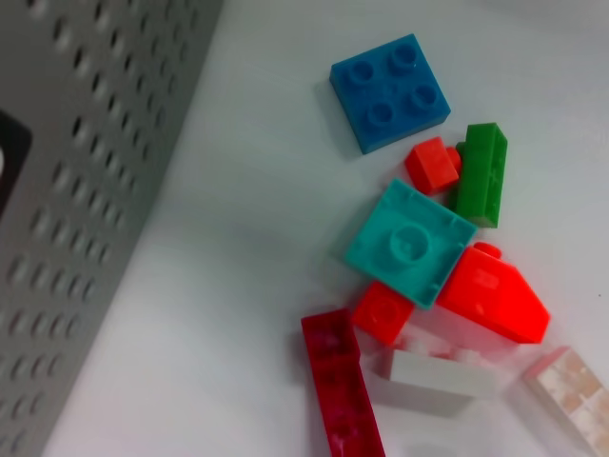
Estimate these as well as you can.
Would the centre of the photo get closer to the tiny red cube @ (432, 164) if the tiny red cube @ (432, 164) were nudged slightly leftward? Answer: Yes.
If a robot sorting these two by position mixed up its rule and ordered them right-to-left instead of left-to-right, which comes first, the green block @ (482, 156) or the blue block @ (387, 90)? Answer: The green block.
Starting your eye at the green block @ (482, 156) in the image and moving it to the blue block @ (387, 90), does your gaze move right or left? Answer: Left.
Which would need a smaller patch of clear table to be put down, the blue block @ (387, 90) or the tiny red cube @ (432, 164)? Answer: The tiny red cube.
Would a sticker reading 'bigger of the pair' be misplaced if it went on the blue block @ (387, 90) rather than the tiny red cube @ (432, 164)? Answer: No.
